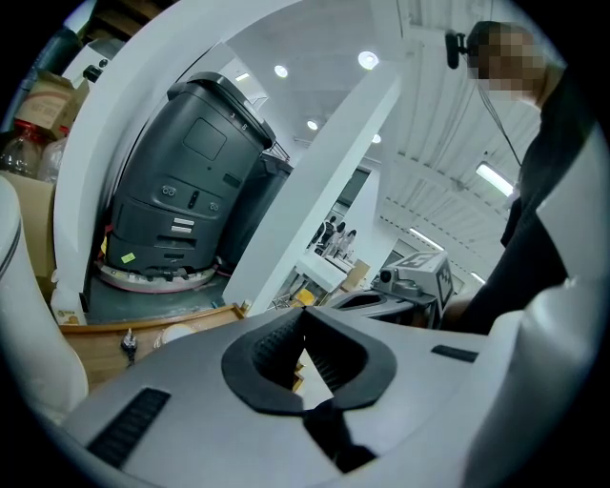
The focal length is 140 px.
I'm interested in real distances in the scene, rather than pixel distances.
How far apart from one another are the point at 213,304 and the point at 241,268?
0.294 metres

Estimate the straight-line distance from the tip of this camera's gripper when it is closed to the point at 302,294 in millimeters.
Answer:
1691

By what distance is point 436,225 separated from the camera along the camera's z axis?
3009mm

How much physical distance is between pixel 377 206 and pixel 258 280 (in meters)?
4.527

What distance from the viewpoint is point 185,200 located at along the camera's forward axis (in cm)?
50.6

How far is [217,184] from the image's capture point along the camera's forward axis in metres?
0.601

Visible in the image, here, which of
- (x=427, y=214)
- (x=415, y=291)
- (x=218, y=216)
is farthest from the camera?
(x=427, y=214)

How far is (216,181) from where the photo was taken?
0.589 m

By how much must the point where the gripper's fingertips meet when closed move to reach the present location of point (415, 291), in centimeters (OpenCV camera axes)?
(12.5, 0.8, 2.9)

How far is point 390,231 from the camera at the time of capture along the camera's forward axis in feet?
16.511

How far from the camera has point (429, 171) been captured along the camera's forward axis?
1793 mm

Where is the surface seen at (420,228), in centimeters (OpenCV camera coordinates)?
(369.9, -35.1, 375.9)

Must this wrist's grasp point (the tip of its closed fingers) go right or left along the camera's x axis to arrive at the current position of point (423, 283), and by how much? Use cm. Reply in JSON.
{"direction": "right", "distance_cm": 13.8}

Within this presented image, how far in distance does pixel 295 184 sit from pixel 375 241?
5.254 m

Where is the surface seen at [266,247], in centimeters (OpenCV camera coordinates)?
(-19.8, 4.3, 76.4)

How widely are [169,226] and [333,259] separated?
7.036ft

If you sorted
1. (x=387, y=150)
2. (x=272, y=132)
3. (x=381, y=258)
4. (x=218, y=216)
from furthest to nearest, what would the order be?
(x=381, y=258) → (x=387, y=150) → (x=218, y=216) → (x=272, y=132)

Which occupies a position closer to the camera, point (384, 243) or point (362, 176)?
point (384, 243)

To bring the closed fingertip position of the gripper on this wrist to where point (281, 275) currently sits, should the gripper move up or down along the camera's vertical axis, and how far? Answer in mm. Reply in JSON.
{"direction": "down", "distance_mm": 163}

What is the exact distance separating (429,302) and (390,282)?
0.201ft

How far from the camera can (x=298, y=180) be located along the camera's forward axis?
74.8 cm

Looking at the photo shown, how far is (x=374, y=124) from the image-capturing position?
2.294ft

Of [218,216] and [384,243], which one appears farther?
[384,243]

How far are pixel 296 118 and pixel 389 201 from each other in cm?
454.3

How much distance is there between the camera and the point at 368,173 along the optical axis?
222.18 inches

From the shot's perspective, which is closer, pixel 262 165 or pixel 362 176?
pixel 262 165

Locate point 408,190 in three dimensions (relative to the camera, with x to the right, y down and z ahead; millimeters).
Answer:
(2344, -1098, 2679)
